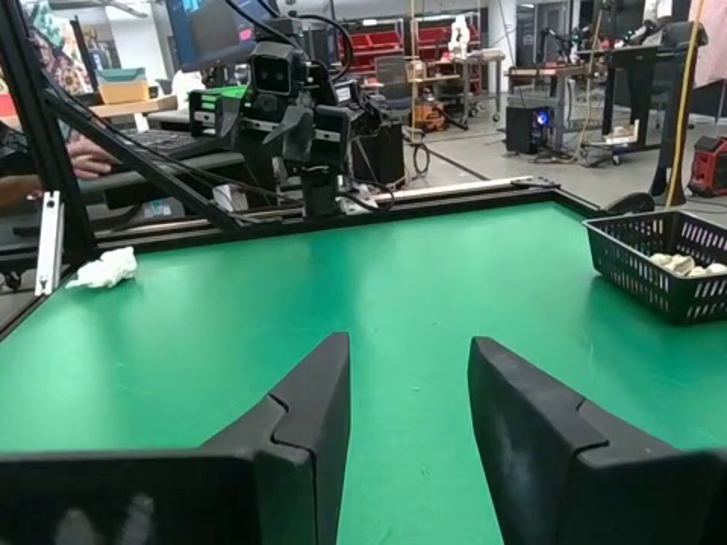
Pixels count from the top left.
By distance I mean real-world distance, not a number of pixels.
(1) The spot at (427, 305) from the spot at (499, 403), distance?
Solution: The spot at (427, 305) and the spot at (499, 403) sit about 42.7 cm from each other.
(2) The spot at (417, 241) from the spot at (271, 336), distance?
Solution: The spot at (417, 241) and the spot at (271, 336) sit about 27.8 cm from each other.
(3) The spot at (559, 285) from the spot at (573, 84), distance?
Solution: The spot at (559, 285) and the spot at (573, 84) sit about 469.7 cm from each other.
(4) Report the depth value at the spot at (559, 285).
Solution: From the lens, the spot at (559, 285) is about 52.2 cm away.
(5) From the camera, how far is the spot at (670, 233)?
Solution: From the viewpoint of this photo, the spot at (670, 233) is 51.3 cm away.
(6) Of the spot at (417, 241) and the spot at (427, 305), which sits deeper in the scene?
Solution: In this photo, of the spot at (417, 241) and the spot at (427, 305), the more distant one is the spot at (417, 241).
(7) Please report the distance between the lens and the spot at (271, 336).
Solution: Along the camera's viewing axis, the spot at (271, 336) is 48.0 cm out.
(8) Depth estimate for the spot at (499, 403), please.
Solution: Looking through the camera, the spot at (499, 403) is about 8.5 cm away.
